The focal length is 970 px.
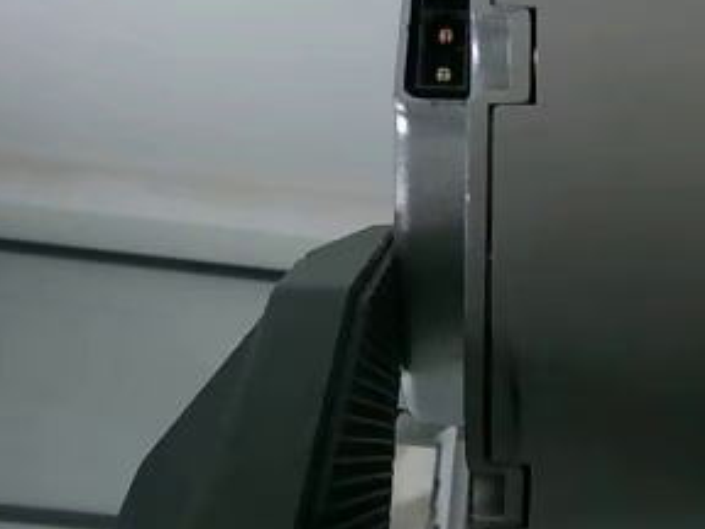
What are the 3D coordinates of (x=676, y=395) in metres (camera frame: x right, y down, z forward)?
(0.026, 0.011, 0.077)

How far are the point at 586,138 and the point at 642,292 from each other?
1.3 cm

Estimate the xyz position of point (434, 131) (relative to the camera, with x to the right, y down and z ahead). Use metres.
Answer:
(0.008, -0.013, 0.090)

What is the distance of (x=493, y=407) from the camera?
8.0 centimetres

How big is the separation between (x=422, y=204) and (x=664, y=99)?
0.025 meters

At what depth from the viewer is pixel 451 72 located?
93 mm

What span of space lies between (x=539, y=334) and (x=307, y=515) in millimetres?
25

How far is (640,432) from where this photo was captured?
0.079 meters

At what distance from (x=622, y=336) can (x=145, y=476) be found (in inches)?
1.45

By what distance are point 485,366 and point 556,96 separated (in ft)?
0.074

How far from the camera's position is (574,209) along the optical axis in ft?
0.247

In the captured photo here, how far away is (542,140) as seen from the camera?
0.076 m

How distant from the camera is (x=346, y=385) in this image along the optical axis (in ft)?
0.232

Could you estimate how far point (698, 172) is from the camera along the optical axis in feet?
0.245

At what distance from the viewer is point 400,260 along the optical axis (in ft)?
0.297

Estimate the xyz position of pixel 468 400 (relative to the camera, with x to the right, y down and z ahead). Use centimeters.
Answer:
(1.0, 1.1, 8.0)

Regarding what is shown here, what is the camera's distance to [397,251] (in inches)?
3.57
